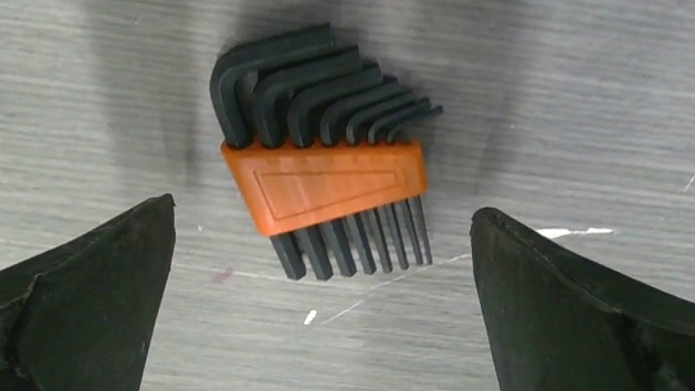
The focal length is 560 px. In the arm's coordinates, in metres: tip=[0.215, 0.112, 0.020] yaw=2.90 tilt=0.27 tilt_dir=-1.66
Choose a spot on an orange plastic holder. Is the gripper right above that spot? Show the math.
Orange plastic holder: pixel (323, 183)
Going straight down, the gripper lands at: (320, 212)
Offset right in the picture: about 0.002 m
Offset up in the picture: about 0.010 m
Picture right, in the arm's axes = (cos(yaw), sin(yaw)) = (cos(2.90), sin(2.90)) = (-0.971, 0.239)
Picture up, in the arm's axes = (-sin(yaw), cos(yaw)) = (-0.239, -0.971)
Move = offset right * picture right + offset up * picture up = 0.002 * (-0.971, 0.239) + 0.010 * (-0.239, -0.971) = (-0.004, -0.009) m
Goal = tip + move = (0.215, 0.112) + (-0.004, -0.009) = (0.211, 0.103) m
Distance to move = sqrt((-0.004)^2 + (-0.009)^2) = 0.010 m
Lined up (within 0.02 m)? 0.010 < 0.02, so yes
